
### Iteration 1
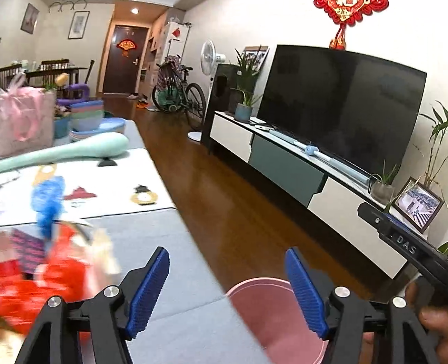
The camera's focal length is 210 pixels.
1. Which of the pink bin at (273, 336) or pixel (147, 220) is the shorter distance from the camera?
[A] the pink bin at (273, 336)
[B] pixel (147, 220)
B
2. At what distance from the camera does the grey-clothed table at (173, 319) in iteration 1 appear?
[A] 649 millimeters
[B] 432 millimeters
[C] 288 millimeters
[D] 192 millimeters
D

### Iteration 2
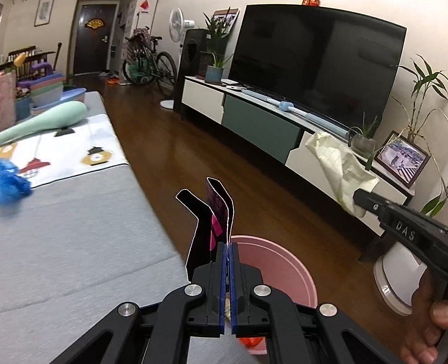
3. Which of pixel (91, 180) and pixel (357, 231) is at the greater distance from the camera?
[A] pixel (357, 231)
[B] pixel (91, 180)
A
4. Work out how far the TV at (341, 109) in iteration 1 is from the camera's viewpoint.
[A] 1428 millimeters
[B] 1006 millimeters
B
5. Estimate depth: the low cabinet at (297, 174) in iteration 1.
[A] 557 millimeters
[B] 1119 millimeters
B

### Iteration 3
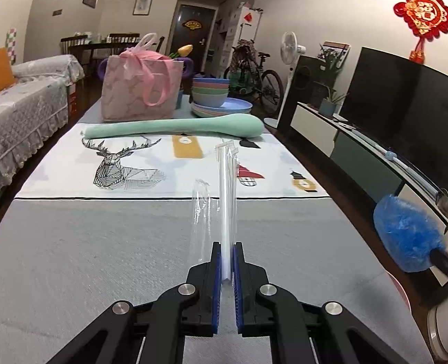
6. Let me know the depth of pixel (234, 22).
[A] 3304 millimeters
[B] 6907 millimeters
A
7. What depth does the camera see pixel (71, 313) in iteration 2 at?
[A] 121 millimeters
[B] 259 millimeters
A
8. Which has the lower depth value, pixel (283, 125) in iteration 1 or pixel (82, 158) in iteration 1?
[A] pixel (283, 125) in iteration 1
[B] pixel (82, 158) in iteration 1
B
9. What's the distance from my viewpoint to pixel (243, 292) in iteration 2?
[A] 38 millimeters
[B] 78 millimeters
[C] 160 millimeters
B
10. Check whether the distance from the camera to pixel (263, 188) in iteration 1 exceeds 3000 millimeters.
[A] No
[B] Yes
A
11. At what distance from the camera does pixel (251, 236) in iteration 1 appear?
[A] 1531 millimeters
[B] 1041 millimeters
B
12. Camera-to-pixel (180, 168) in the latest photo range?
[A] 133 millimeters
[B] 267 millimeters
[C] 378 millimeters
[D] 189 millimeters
C
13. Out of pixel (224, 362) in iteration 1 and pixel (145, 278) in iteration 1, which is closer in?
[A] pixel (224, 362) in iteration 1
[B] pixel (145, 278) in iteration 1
B
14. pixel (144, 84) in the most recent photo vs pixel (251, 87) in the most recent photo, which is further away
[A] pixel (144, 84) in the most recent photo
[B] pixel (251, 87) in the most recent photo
B
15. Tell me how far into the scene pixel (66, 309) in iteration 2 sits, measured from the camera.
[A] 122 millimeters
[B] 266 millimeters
A
